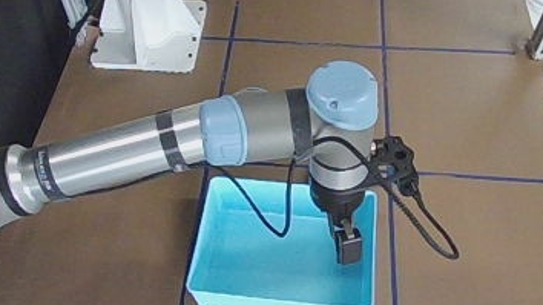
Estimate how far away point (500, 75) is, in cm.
140.8
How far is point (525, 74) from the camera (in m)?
1.408
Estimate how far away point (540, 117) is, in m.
1.327
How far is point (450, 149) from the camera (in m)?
1.275
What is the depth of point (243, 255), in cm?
111.4
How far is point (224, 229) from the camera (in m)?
1.138
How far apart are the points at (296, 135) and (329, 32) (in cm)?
96.4
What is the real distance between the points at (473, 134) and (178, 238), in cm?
70.3
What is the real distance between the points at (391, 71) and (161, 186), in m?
0.636
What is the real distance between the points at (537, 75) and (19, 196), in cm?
122.0
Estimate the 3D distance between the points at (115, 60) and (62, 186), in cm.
76.1
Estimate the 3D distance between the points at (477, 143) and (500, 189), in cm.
12.8
